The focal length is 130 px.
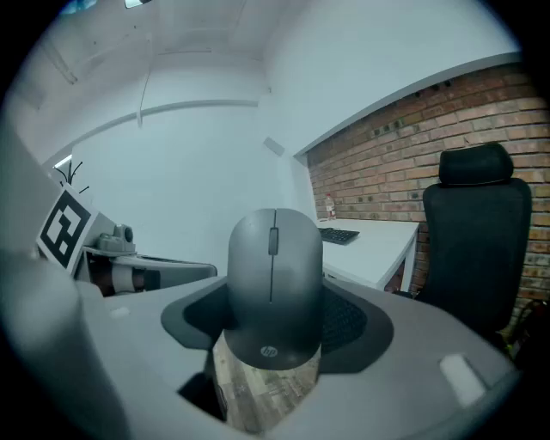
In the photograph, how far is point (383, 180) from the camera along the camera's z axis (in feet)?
2.13

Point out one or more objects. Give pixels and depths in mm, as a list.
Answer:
- grey mouse [273, 283]: 67 mm

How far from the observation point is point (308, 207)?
1.28 m

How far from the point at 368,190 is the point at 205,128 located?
55.81 inches

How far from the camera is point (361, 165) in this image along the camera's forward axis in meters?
0.76

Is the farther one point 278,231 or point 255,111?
point 255,111

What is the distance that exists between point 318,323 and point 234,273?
0.217 ft

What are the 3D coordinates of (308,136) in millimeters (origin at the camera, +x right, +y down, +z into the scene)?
(272, -652, 932)

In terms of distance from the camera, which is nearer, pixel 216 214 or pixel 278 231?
pixel 278 231

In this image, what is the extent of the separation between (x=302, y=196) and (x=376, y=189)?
2.209 feet

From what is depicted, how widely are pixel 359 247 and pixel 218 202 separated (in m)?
1.00

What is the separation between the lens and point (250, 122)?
3.647ft

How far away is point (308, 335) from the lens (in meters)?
0.07

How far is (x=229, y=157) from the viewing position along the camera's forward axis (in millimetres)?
1039

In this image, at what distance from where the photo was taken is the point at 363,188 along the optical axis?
0.79m

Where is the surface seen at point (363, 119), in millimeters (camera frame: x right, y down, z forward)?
(577, -644, 634)

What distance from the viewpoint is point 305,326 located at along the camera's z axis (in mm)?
66

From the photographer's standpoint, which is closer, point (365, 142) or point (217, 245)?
point (365, 142)
